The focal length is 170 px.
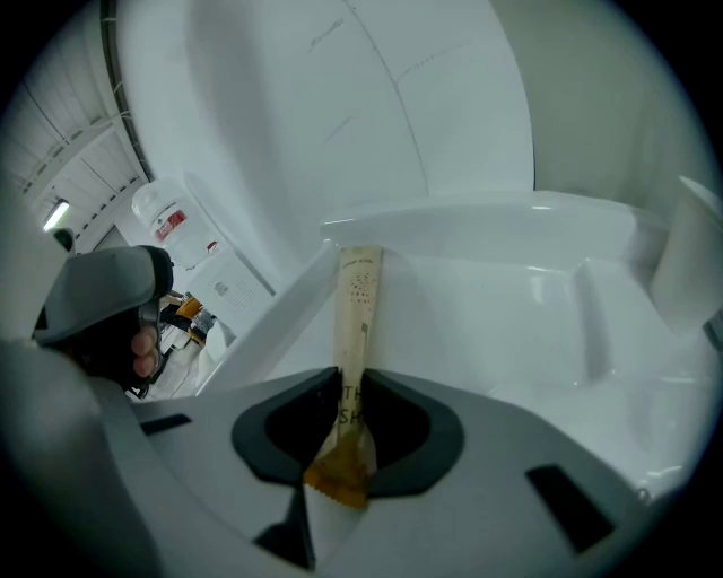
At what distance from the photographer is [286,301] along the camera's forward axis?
0.572 feet

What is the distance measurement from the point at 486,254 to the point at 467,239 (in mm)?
21

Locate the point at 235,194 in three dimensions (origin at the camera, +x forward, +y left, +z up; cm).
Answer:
(35.3, 31.9, 24.2)

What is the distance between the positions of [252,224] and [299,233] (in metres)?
0.220

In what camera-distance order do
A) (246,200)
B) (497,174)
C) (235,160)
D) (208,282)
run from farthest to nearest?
(208,282) > (246,200) > (235,160) > (497,174)

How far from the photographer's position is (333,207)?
0.228 metres

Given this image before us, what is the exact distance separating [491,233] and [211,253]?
0.969 metres

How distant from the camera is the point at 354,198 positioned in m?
0.198

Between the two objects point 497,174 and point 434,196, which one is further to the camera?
point 434,196

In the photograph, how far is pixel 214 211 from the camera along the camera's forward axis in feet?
1.823

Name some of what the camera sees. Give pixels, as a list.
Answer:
- sachet [359, 297]

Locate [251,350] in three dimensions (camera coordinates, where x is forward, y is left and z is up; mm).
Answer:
(151, 109, -64)

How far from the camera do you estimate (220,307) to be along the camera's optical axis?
2.272ft

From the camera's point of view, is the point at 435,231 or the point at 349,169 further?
the point at 349,169

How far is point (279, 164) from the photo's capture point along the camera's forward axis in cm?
21.4

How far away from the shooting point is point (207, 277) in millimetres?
624

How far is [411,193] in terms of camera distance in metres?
0.156

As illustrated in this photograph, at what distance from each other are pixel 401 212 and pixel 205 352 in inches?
64.42
